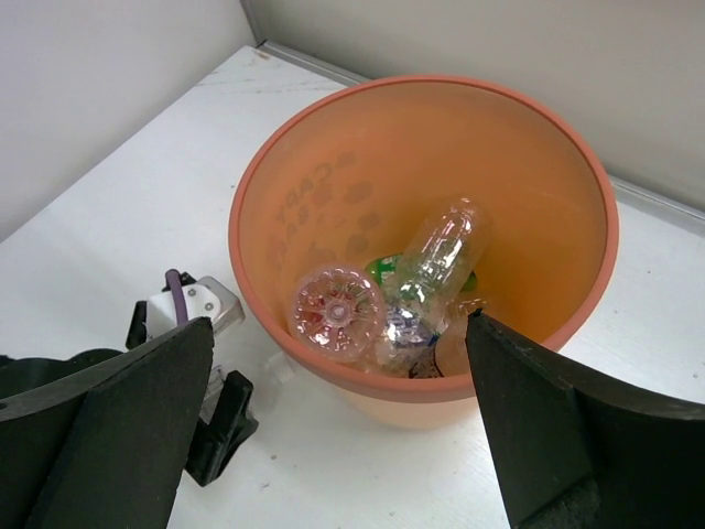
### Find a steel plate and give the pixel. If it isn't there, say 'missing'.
missing

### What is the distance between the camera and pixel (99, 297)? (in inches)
Approx. 22.1 inches

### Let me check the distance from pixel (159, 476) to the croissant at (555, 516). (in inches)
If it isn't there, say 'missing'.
missing

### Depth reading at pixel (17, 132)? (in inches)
Approx. 23.4 inches

